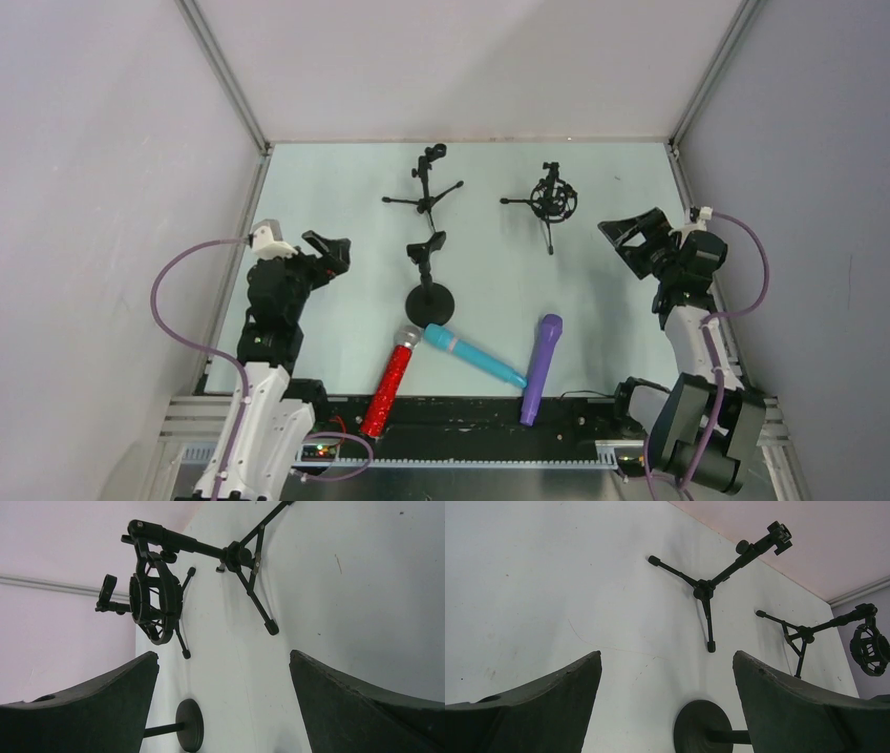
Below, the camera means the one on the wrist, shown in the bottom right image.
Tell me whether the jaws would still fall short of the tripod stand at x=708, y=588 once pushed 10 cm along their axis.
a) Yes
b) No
a) Yes
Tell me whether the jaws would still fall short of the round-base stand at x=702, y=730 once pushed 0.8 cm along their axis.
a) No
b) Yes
b) Yes
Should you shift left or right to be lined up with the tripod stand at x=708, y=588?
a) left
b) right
b) right
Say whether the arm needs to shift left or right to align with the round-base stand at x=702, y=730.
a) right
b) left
a) right
